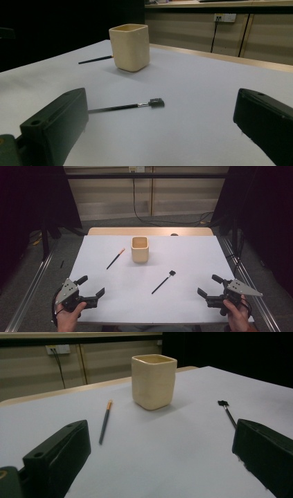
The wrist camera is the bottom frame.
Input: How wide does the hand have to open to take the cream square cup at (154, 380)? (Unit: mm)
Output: ~97 mm
